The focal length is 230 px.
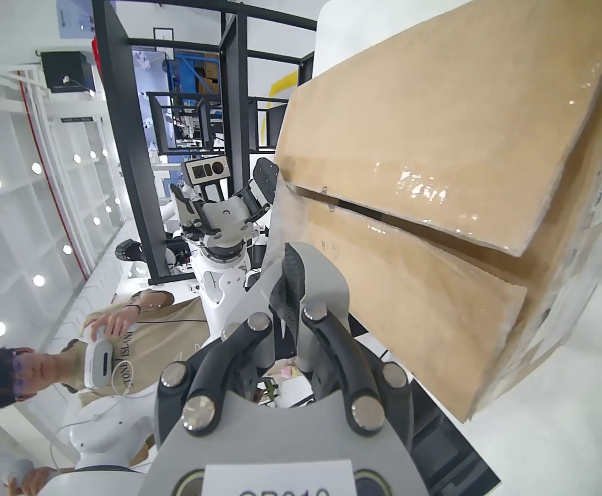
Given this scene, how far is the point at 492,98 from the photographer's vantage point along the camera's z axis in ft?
0.302

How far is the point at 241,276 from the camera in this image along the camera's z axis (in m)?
0.415

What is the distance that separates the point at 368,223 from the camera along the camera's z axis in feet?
0.600

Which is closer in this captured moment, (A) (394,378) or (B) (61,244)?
(A) (394,378)

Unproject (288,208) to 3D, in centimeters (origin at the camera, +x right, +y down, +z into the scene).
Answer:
(-0.9, -4.4, 28.9)

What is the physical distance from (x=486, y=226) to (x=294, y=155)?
0.742 ft

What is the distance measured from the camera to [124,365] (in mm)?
705

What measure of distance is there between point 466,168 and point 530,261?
0.172ft

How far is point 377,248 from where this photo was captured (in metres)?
0.180

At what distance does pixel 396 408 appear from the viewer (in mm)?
60

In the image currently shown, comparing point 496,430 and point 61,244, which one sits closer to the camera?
point 496,430

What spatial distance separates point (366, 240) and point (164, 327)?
83.4cm

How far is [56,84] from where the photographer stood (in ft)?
6.666

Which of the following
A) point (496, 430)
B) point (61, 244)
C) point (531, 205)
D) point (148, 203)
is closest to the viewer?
point (531, 205)

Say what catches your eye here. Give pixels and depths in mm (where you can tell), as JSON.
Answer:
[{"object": "lifted tape", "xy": [280, 221]}, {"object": "box", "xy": [446, 165], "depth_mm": 111}]

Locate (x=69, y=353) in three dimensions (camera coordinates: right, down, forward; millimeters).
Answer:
(-802, 386, 763)

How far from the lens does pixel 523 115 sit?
82 millimetres

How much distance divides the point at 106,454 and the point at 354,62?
68.3cm
